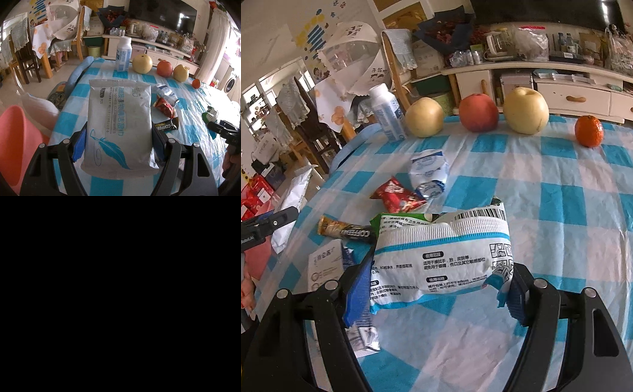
Is the distance from the camera to the surface at (181, 98) greater than the distance to the surface at (143, 101)?
1. Yes 2. No
Answer:
1
Depth of the grey wipes pack @ (120, 120) from the viewer?
1. 6.0cm 2. 10.3cm
Answer:
2
Estimate the camera's range to the surface at (93, 94).
1. 6.5cm 2. 12.5cm
Answer:
2
